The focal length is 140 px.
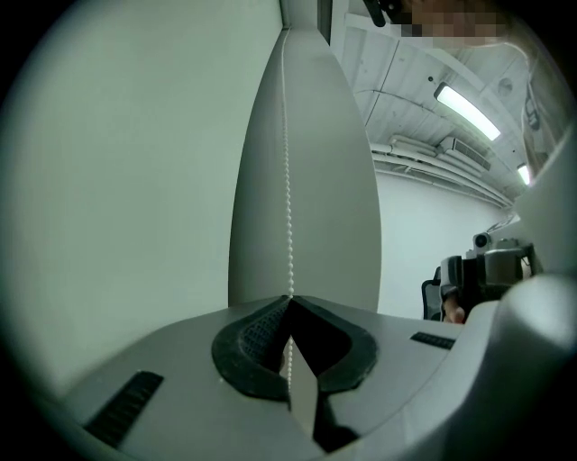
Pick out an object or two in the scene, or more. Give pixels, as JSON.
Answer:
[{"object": "bead chain", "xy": [288, 181]}]

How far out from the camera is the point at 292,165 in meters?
0.146

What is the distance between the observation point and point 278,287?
12.8cm

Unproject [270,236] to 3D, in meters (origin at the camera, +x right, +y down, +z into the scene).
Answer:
(-0.021, 0.005, 0.142)

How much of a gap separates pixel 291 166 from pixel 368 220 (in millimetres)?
103

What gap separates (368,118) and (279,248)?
80.00 inches

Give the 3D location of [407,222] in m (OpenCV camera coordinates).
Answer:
(1.728, -0.127, 1.661)

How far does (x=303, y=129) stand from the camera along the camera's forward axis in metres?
0.153

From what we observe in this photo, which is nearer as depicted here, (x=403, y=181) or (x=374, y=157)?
(x=374, y=157)

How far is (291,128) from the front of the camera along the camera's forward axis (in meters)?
0.155

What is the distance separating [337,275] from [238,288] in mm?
103

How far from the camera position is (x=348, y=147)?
147mm

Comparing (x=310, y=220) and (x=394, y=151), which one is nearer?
(x=310, y=220)

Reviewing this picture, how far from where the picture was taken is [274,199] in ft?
0.466

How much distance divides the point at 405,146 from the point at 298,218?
221.6 cm

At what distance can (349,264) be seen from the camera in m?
0.128

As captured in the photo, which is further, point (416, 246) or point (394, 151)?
point (416, 246)

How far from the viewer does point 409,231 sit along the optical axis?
1.640m
